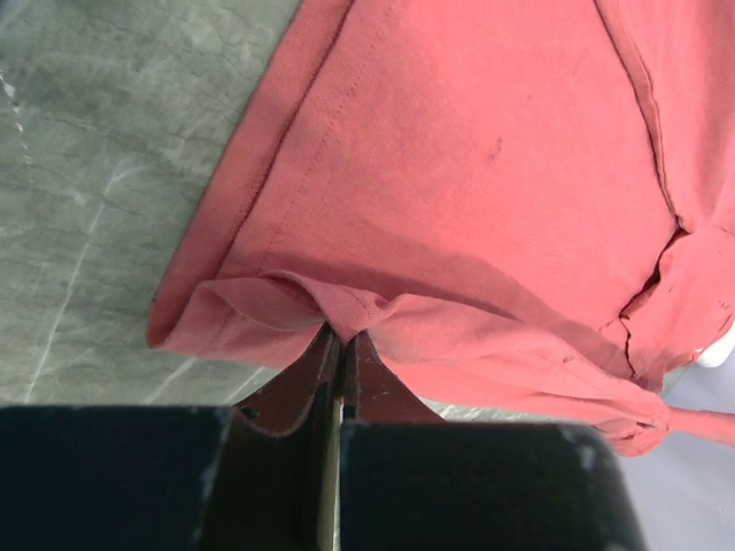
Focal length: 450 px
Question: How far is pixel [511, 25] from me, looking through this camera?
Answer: 18.5 cm

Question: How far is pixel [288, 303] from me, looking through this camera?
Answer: 17.4 cm

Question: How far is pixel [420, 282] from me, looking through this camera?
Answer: 22.8 cm

